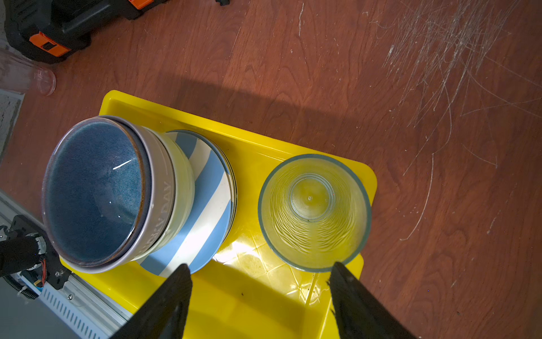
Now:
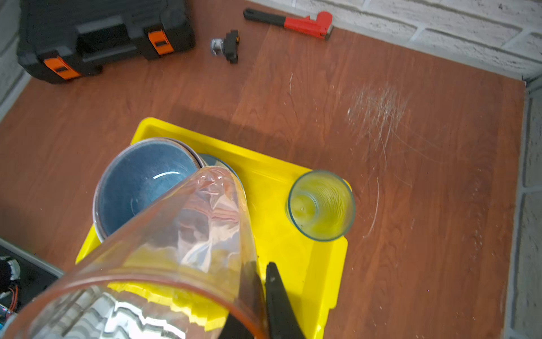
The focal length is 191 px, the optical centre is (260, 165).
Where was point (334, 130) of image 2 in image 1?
[365, 83]
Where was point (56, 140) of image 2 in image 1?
[61, 123]
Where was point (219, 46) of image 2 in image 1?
out of view
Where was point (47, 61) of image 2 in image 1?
[31, 38]
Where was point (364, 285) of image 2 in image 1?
[396, 304]
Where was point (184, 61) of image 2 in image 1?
[168, 13]
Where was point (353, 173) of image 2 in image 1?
[391, 147]
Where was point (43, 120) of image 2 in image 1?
[49, 104]
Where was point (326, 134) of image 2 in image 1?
[352, 91]
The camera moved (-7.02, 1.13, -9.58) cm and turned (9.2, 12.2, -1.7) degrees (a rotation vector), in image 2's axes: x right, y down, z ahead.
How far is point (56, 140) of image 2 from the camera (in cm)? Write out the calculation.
Match in image 1: (61, 123)
Lens distortion: small
Corrected for the turn = (61, 123) rotated by (-9.2, -12.2, 1.7) degrees = (-39, 138)
Parallax in x = -39 − 56 = -95 px
Pixels from centre = -39 − 260 = -299 px
Depth = (focal length × move right − pixels from centre × move ahead) ÷ parallax = (191 × (-7.02) − (-299) × (-9.58)) ÷ (-95) = (-1340.82 − 2864.42) ÷ (-95) = -4205.24 ÷ (-95) = 44.3 cm
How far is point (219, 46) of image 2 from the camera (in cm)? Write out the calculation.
Match in image 1: out of view, so can't triangulate
Depth by eye ≈ 45.6 cm
